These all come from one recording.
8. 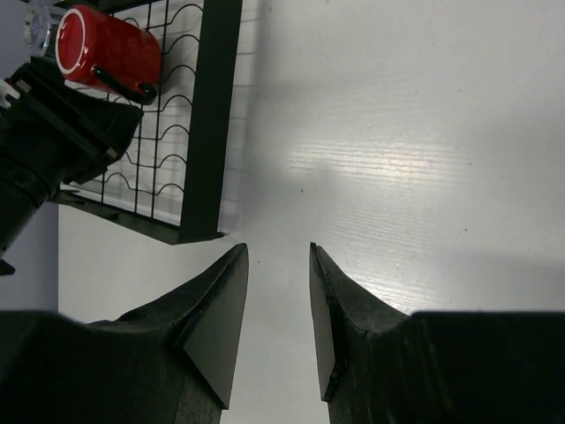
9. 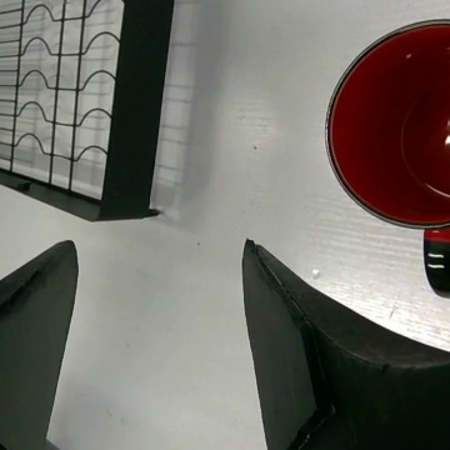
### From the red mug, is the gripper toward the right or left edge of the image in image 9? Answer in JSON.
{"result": "left"}

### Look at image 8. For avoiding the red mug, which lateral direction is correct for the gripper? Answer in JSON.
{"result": "right"}

